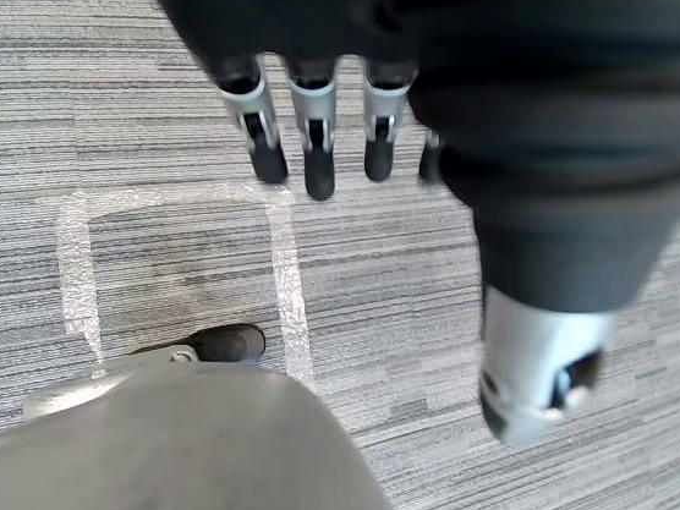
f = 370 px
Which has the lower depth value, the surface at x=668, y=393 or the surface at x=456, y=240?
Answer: surface at x=456, y=240
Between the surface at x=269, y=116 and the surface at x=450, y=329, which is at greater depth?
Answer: surface at x=450, y=329
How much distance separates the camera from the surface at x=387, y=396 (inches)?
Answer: 23.2
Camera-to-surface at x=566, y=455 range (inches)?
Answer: 26.6
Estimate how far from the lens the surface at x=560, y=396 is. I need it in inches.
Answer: 2.5
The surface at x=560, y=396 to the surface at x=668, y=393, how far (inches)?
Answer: 39.3
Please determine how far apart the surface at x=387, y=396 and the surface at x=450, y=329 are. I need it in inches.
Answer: 6.1
